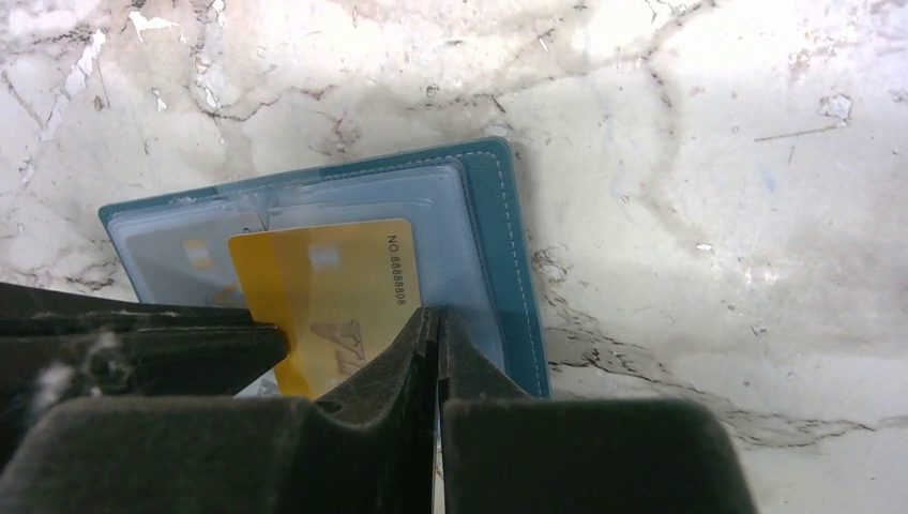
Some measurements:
How far does the hand need to go straight ahead to be even with the gold card in mm?
10 millimeters

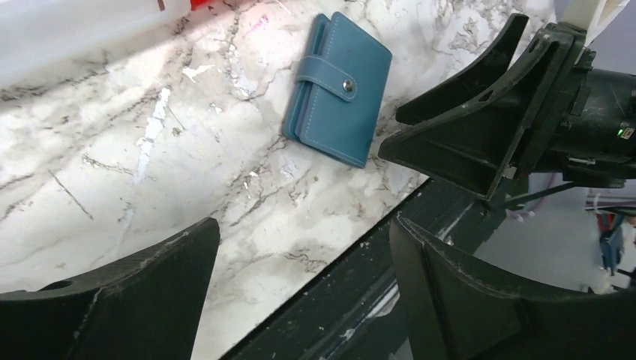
How far does the hand need to go straight ahead to be even with the round metal snap in mm?
137 millimeters

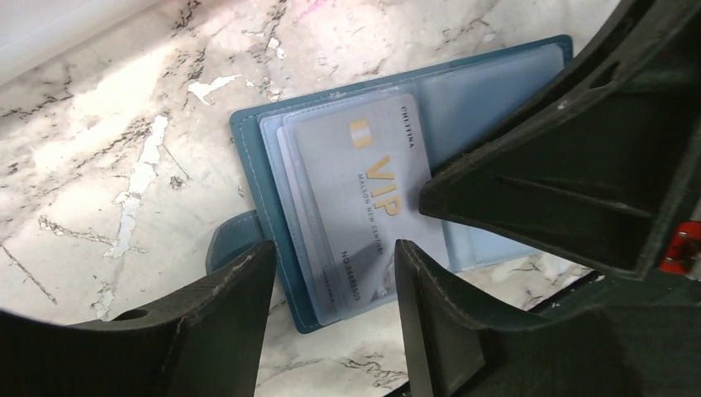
How far does the hand need to go straight ahead to be even with the silvery-grey VIP card at (361, 144) in mm?
35 millimeters

